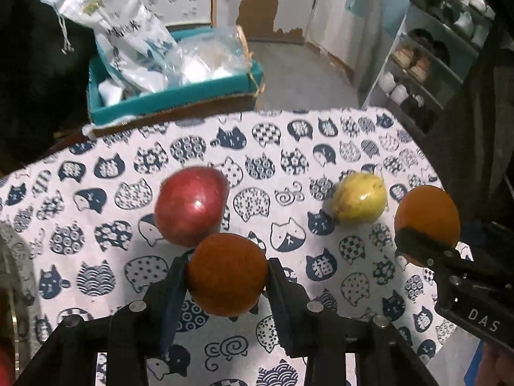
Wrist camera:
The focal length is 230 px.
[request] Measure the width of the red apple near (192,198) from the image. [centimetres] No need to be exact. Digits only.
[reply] 6
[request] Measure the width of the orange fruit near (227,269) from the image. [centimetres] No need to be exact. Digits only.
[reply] 4
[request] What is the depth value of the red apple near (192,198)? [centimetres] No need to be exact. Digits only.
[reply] 17
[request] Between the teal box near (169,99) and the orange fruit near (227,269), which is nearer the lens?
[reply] orange fruit
